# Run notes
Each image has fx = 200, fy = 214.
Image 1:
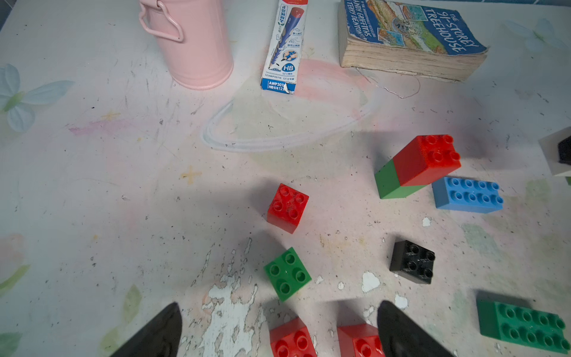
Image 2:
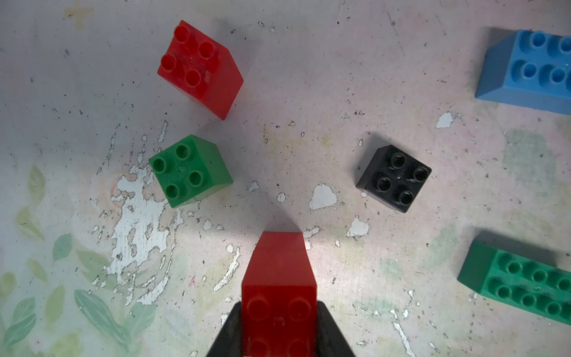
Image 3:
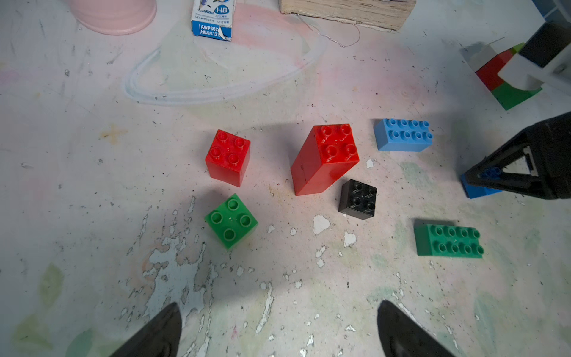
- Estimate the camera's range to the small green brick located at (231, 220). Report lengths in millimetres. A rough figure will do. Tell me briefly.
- Looks like 164 millimeters.
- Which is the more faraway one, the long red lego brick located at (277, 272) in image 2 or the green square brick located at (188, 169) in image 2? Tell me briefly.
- the green square brick
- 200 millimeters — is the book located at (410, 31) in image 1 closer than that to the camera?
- no
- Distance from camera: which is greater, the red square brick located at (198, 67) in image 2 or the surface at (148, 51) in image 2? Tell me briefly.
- The surface at (148, 51) in image 2 is more distant.
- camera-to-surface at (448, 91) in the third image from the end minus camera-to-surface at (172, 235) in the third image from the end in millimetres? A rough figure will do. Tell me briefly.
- Roughly 92 millimeters farther from the camera.
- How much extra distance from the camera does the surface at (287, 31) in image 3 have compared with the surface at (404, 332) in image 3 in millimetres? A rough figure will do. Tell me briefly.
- 212 millimeters.
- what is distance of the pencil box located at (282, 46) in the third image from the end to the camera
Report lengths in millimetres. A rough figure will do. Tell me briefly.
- 300 millimeters from the camera.
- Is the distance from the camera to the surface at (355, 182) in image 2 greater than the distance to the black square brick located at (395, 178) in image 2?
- yes
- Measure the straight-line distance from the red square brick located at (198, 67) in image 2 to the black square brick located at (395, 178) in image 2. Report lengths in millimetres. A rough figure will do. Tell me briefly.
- roughly 134 millimeters
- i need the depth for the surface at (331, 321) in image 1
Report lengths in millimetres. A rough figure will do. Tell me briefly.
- About 200 millimeters.
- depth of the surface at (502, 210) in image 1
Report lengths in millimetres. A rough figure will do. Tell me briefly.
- 251 millimeters, roughly.
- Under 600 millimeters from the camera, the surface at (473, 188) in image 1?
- yes
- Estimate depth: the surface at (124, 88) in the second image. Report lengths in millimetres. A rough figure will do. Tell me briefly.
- Depth: 156 millimeters.
